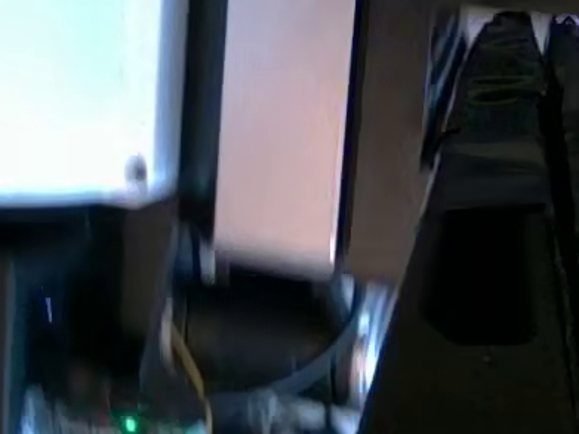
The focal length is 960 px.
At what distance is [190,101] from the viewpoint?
404 mm

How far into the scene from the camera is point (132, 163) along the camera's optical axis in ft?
1.318

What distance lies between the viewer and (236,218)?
413 millimetres

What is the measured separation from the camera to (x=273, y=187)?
39.7 centimetres

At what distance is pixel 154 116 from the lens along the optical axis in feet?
1.299

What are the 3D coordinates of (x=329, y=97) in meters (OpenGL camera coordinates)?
(0.016, 0.046, -0.368)

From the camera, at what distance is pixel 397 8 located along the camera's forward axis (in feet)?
1.117

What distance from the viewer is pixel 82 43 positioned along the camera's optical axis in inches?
15.18

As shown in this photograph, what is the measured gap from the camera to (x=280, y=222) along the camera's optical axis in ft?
1.320

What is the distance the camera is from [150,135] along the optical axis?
1.305 feet
